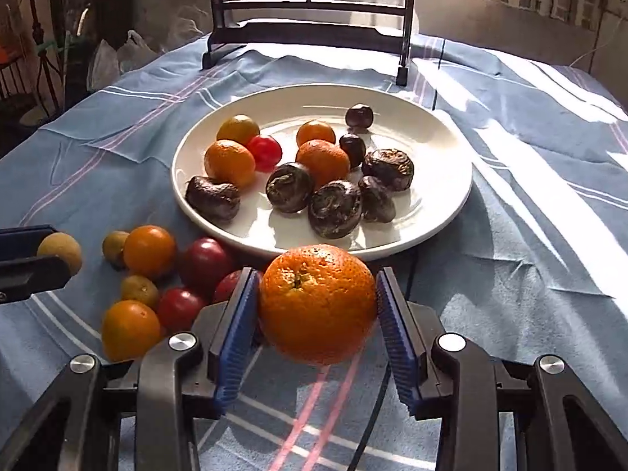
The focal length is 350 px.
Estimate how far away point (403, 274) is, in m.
0.23
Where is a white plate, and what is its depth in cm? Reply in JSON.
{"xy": [436, 148], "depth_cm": 32.1}
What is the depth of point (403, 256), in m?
0.24
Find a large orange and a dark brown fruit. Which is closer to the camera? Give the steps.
Large orange: at (317, 292), depth ≈ 10.8 cm
Dark brown fruit: at (389, 165), depth ≈ 27.5 cm
Compare the depths: 10.8 < 27.5
Closer to the camera: large orange
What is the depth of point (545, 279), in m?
0.21
